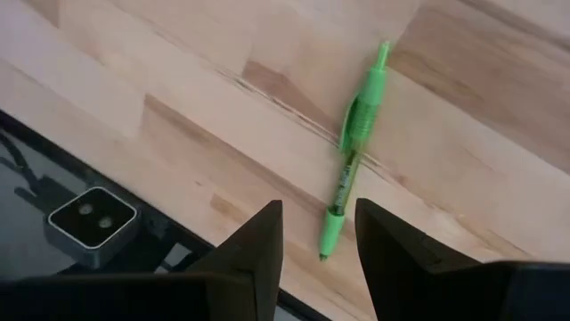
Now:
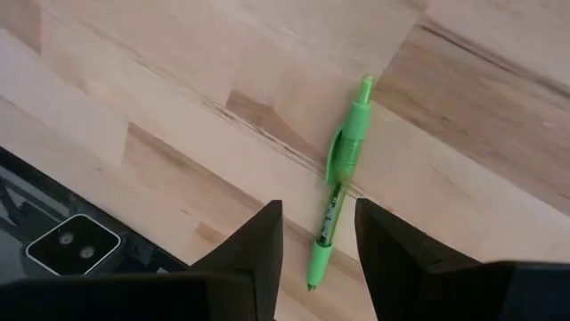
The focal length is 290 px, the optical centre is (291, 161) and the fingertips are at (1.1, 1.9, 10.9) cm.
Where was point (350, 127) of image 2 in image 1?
[367, 93]
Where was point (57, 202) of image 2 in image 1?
[74, 176]
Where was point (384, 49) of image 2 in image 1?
[401, 14]
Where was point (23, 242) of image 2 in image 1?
[45, 211]
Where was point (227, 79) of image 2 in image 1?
[243, 49]
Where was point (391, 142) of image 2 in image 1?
[405, 109]
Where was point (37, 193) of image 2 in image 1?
[55, 167]
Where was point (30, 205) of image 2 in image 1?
[49, 178]
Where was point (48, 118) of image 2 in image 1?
[65, 91]
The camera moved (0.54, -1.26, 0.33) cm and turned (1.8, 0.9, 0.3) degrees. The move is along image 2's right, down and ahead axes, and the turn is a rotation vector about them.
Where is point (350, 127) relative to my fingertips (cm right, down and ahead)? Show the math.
Same point in image 1: (367, 93)
Lens distortion: small
Corrected for the turn = (367, 93) rotated by (-1.8, -0.9, -0.3) degrees = (361, 102)
Shift in y = 102 - 127 = -25 px
Pixels from centre = 102 - 161 = -59 px
Depth = (focal length * move down - pixels from centre * move ahead) / shift = (290 * (-1.26) - (-59) * 0.33) / (-25) = (-365.4 - (-19.47)) / (-25) = -345.93 / (-25) = 13.8 cm
Right of the camera = (x - centre x) * depth / focal length = (350 - 291) * 13.8 / 290 = 2.8 cm
Down from the camera = (y - centre y) * depth / focal length = (127 - 161) * 13.8 / 290 = -1.6 cm
Offset = (right, down, depth) - fingertips = (2.8, -1.6, 13.8) - (1.1, 1.9, 10.9) = (1.7, -3.5, 2.9) cm
Is that point where the fingertips would close? no
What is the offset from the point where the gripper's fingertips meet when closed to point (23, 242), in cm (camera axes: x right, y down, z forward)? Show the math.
Same point in image 1: (45, 211)
Lens distortion: small
Corrected for the turn = (45, 211) rotated by (-1.8, -0.9, -0.3) degrees = (36, 223)
Shift in y = 223 - 242 = -19 px
Pixels from centre = 223 - 161 = 62 px
Depth = (focal length * move down - pixels from centre * move ahead) / shift = (290 * (-1.26) - 62 * 0.33) / (-19) = (-365.4 - 20.46) / (-19) = -385.86 / (-19) = 20.3 cm
Right of the camera ~ -19.0 cm
Down from the camera ~ 5.7 cm
Offset = (right, down, depth) - fingertips = (-19.0, 5.7, 20.3) - (1.1, 1.9, 10.9) = (-20.1, 3.8, 9.4) cm
Is that point where the fingertips would close? no
